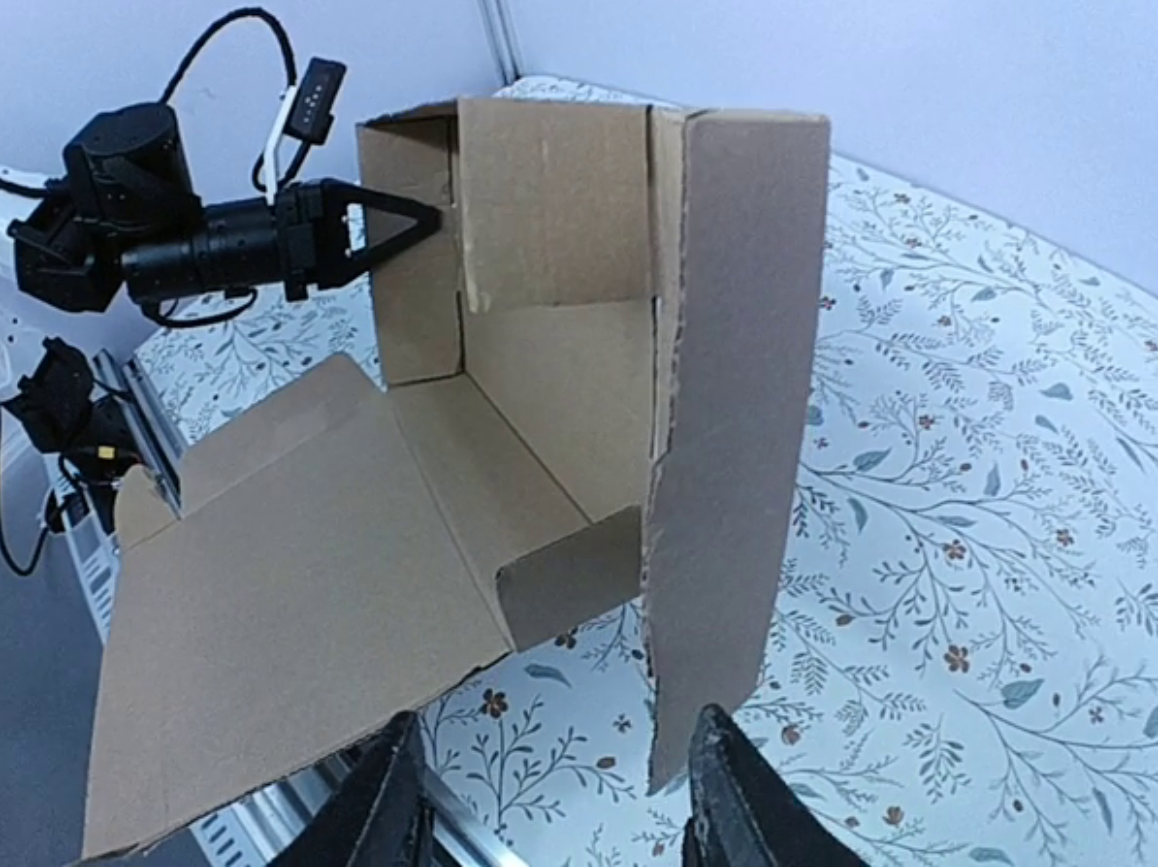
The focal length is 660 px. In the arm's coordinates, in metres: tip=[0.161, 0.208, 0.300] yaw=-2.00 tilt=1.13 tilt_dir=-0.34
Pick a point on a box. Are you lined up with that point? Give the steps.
Box: at (577, 445)
Spot straight below the gripper: (665, 819)
Offset right in the picture ≈ -0.018 m
Offset up in the picture ≈ 0.167 m
Picture right, in the arm's axes = (cos(yaw), sin(yaw)) = (cos(-2.00), sin(-2.00)) = (-0.416, -0.909)
Picture up, in the arm's axes = (-sin(yaw), cos(yaw)) = (0.909, -0.416)
Move = offset right × picture right + offset up × picture up = -0.018 × (-0.416, -0.909) + 0.167 × (0.909, -0.416) = (0.159, -0.053) m
Goal = tip + move = (0.161, 0.208) + (0.159, -0.053) = (0.320, 0.155) m
Distance to move = √(0.159² + (-0.053)²) = 0.168 m
Lined up (within 0.02 m)? 0.168 ≥ 0.02, so no
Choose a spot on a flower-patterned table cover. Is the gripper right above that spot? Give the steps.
Flower-patterned table cover: at (961, 697)
Spot straight below the gripper: (665, 819)
Offset right in the picture ≈ 0.187 m
Offset up in the picture ≈ 0.041 m
Picture right, in the arm's axes = (cos(yaw), sin(yaw)) = (cos(-2.00), sin(-2.00)) = (-0.416, -0.909)
Picture up, in the arm's axes = (-sin(yaw), cos(yaw)) = (0.909, -0.416)
Move = offset right × picture right + offset up × picture up = 0.187 × (-0.416, -0.909) + 0.041 × (0.909, -0.416) = (-0.041, -0.187) m
Goal = tip + move = (0.161, 0.208) + (-0.041, -0.187) = (0.120, 0.021) m
Distance to move = √((-0.041)² + (-0.187)²) = 0.191 m
Lined up (within 0.02 m)? 0.191 ≥ 0.02, so no
